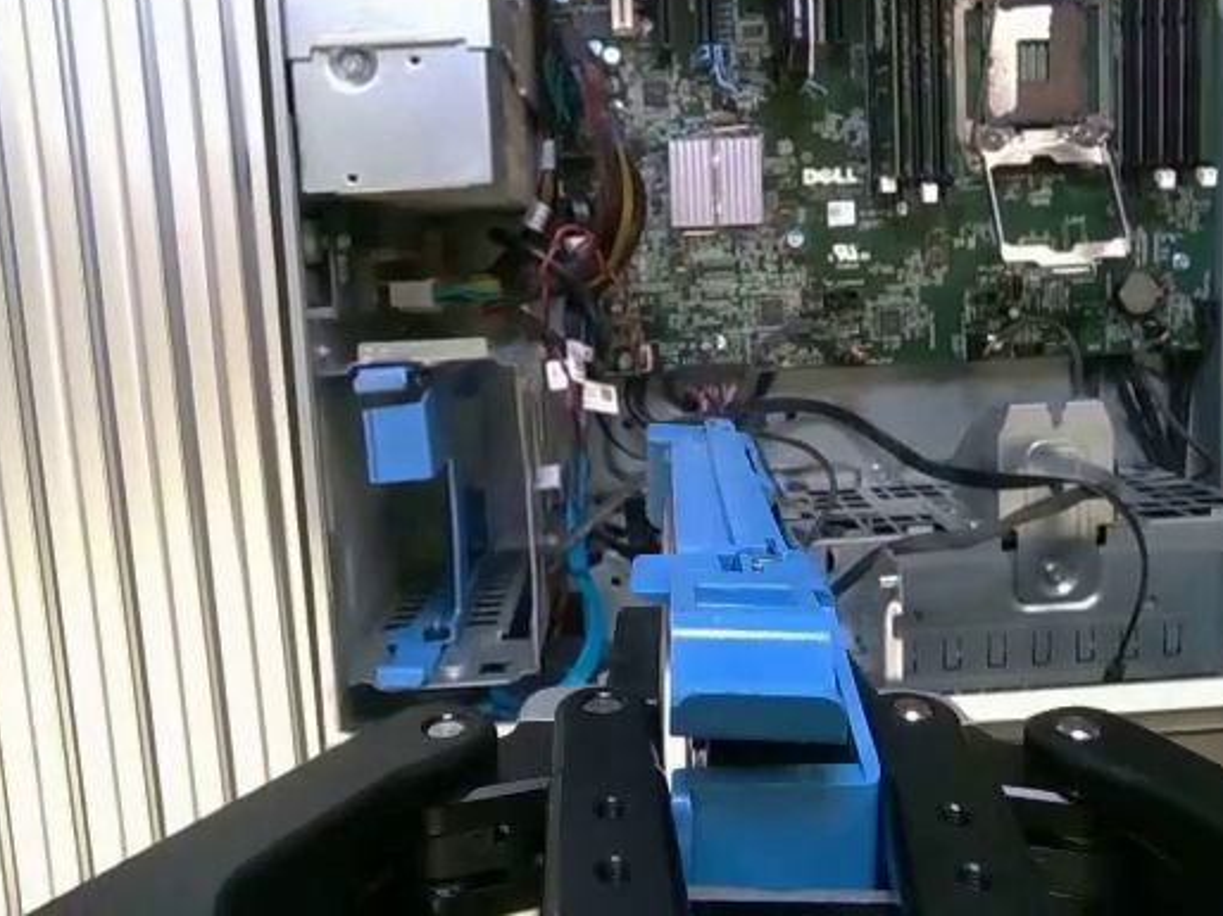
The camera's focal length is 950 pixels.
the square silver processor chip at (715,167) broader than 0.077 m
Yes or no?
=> no
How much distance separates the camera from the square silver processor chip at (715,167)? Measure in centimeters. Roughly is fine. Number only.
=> 46
